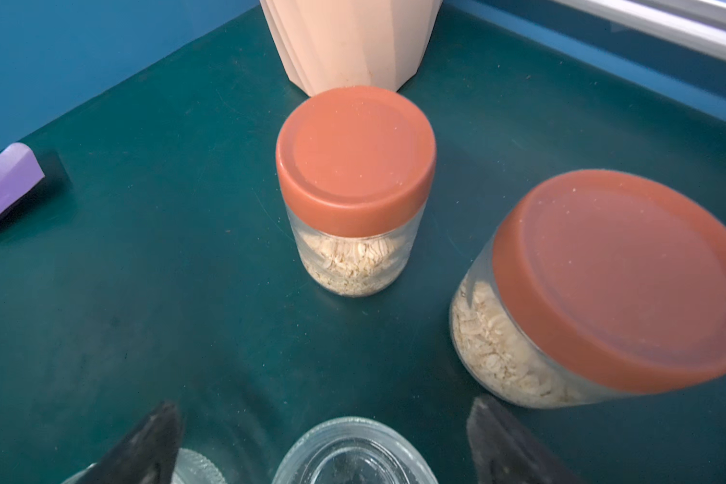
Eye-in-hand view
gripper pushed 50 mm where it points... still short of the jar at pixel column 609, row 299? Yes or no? No
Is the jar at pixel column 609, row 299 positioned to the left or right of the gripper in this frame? Confirmed: right.
